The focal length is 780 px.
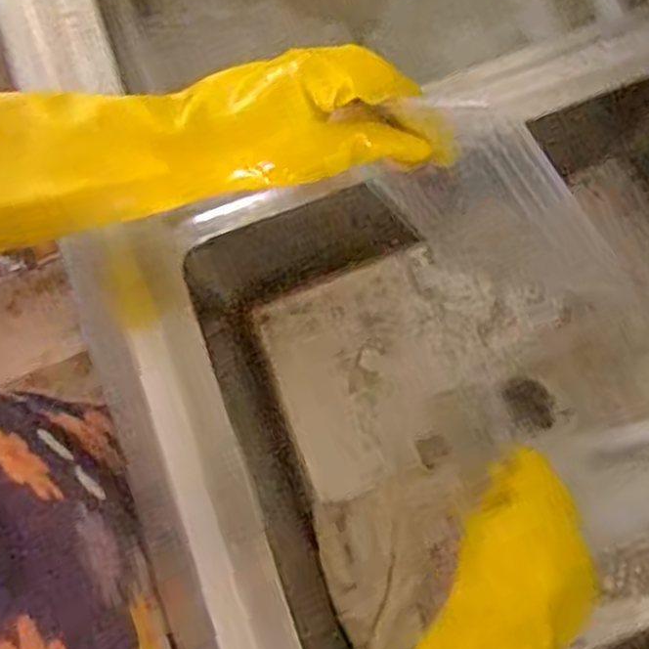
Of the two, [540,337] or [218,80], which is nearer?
[218,80]

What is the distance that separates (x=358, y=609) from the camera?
2.332ft

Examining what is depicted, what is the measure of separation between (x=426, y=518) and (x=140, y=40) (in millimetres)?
528

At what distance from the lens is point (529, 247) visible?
77.0 cm

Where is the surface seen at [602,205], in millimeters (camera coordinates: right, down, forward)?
(276, -118, 738)

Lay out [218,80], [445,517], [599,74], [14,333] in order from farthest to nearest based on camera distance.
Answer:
[14,333]
[445,517]
[599,74]
[218,80]

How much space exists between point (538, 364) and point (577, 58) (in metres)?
0.338

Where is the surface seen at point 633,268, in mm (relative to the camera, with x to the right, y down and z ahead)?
(307, -56, 741)

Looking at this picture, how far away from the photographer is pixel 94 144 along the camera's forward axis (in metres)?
0.403

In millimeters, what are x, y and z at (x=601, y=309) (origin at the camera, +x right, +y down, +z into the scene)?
(278, -16, 759)

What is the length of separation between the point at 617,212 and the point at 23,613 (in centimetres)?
61.1

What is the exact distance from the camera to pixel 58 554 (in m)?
0.380

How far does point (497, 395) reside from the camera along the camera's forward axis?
0.779 m

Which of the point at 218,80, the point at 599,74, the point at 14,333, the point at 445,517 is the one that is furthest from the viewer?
the point at 14,333

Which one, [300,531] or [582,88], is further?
[300,531]

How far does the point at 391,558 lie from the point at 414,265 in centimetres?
27.3

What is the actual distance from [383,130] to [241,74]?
8.6 cm

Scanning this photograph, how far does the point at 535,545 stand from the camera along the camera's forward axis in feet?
1.652

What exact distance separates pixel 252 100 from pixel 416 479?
450 millimetres

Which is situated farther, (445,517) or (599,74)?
(445,517)

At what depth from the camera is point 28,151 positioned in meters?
0.403

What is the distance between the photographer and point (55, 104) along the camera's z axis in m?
0.409

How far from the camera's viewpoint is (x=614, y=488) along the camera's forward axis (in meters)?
0.685
